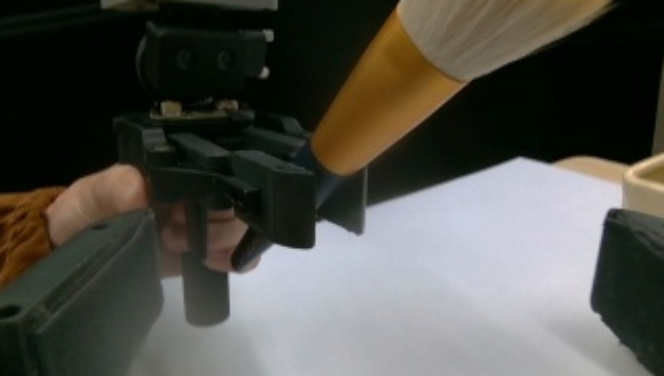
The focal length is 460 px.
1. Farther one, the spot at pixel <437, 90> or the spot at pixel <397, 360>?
the spot at pixel <397, 360>
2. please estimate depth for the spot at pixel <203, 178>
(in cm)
~15.4 cm
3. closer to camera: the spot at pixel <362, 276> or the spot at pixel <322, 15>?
the spot at pixel <362, 276>
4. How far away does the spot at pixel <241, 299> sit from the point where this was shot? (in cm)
~40.5 cm
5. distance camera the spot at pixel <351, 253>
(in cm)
~44.6 cm
